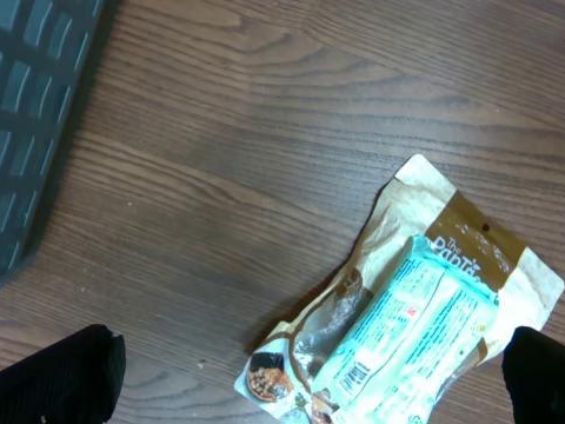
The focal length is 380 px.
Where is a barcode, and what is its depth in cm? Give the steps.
Location: (354, 377)
Opposite edges: (346, 389), (364, 365)
Apparent size = sqrt((364 - 346)^2 + (389 - 365)^2) = 30 px
Physical size ≈ 2.1 cm
Depth = focal length * physical size / apparent size = 380 * 2.1 / 30 = 26.6 cm
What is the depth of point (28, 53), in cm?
19.6
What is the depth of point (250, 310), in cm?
30.4
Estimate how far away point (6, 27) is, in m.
0.175
